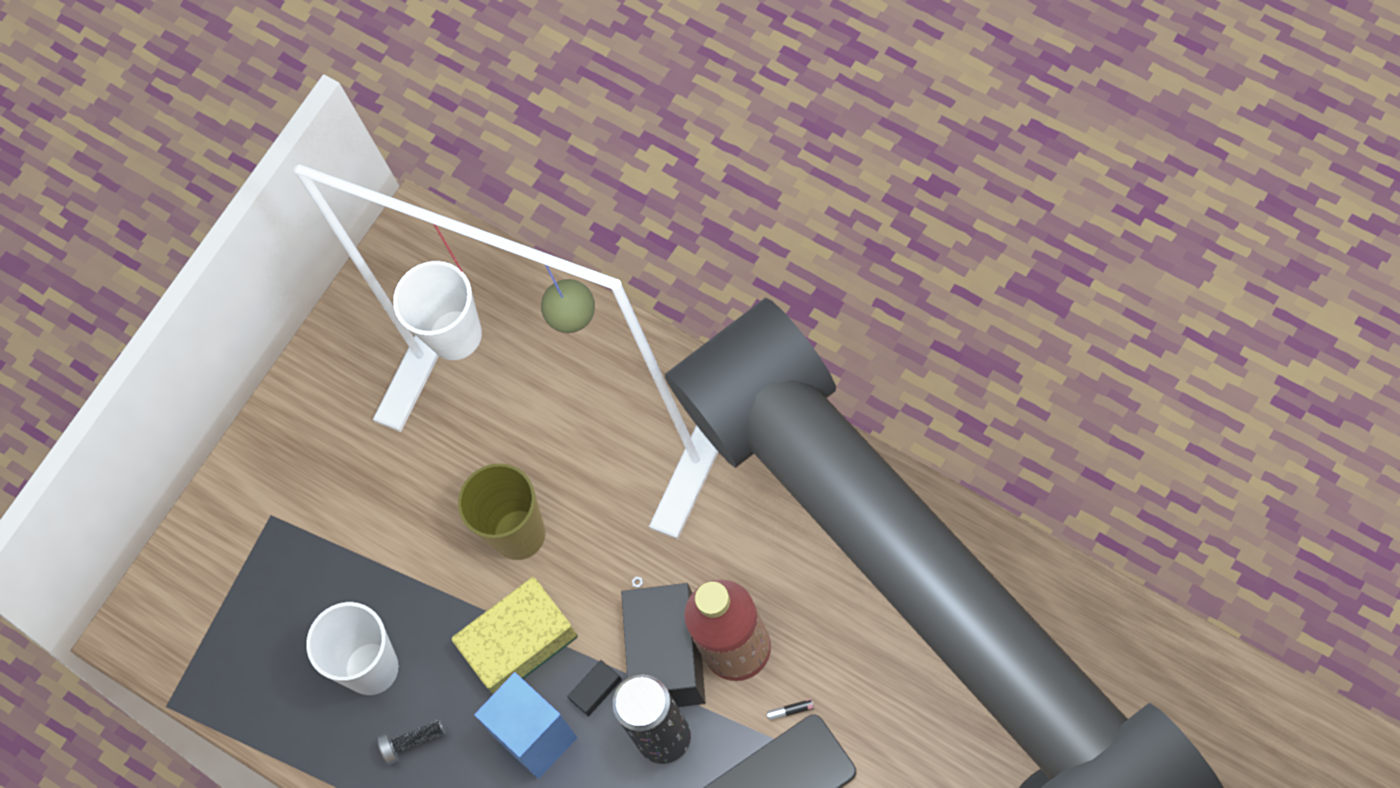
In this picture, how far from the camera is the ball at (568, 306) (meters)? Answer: ~2.6m
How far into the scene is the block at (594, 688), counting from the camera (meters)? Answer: ~2.8m
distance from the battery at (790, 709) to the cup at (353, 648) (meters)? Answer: ~0.4m
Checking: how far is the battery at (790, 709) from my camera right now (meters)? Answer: ~2.8m
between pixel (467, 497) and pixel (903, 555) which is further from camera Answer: pixel (467, 497)
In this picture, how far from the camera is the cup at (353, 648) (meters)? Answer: ~2.9m
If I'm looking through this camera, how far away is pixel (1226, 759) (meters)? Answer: ~2.7m
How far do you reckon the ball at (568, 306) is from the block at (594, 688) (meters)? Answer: ~0.4m
